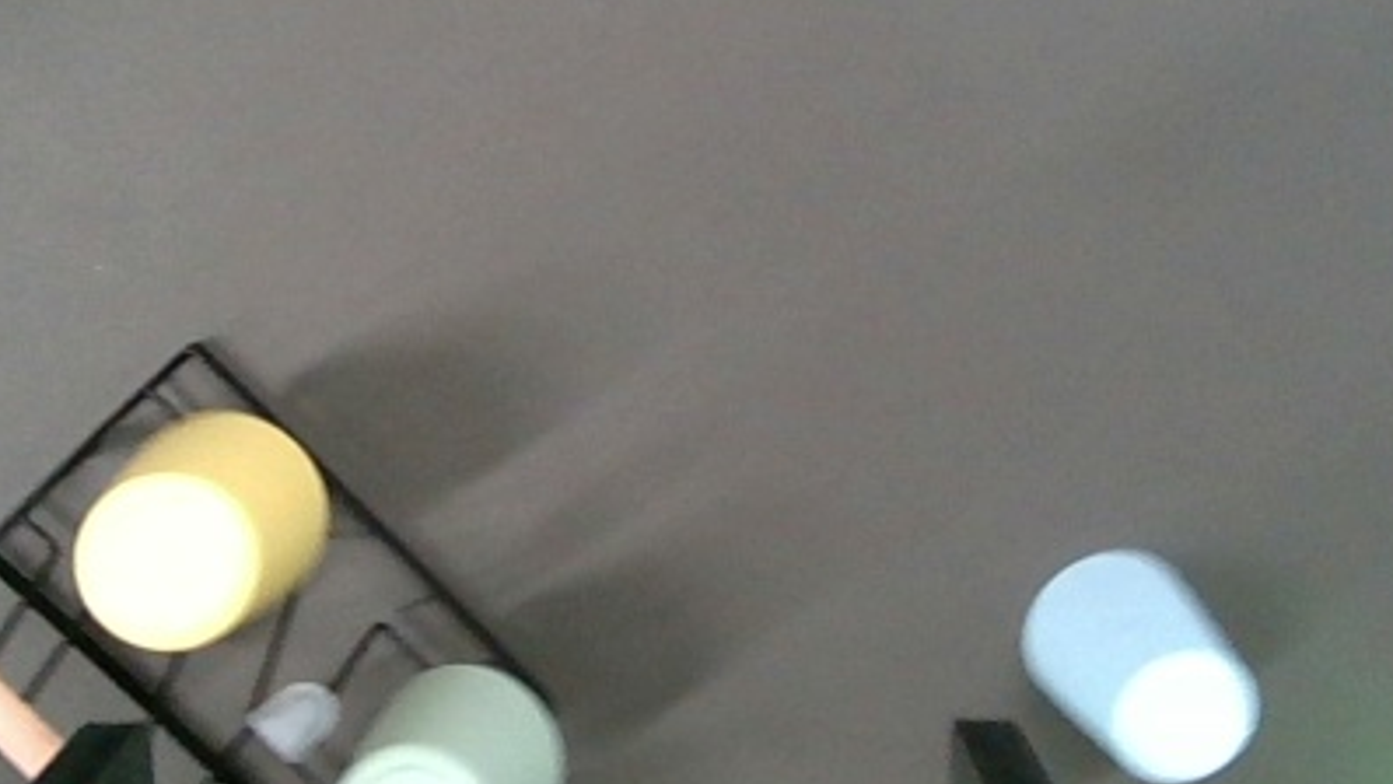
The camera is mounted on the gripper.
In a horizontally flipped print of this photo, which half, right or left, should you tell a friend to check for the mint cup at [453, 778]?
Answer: Right.
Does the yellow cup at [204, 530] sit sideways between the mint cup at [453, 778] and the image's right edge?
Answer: No.
